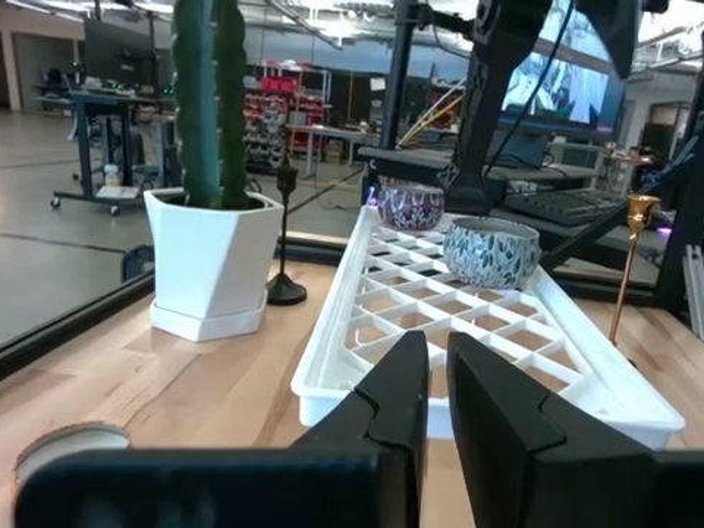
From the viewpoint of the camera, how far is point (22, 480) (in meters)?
0.318

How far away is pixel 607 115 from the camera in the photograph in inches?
50.63

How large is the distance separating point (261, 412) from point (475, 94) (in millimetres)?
481

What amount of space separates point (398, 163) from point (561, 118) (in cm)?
49.5

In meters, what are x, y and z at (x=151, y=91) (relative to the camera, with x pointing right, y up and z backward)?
(-1.459, 1.266, -3.632)

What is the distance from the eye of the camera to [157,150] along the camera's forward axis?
3802 mm

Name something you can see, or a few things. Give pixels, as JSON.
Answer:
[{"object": "white lattice rack", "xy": [407, 295]}]

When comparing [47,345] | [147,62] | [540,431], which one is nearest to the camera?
[540,431]

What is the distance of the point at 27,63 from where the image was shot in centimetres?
484.5

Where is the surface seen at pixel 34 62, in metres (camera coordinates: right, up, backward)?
(-3.025, 1.932, -4.831)

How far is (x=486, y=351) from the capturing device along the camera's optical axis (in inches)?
3.57

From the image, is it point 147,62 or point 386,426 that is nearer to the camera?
point 386,426

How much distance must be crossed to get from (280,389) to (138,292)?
10.79 inches

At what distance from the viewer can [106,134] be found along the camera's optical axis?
12.008ft

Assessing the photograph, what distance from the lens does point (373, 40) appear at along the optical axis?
4.404 meters

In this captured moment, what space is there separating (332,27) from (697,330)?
4.480 m

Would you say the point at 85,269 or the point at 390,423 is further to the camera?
the point at 85,269

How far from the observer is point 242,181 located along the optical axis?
1.707ft
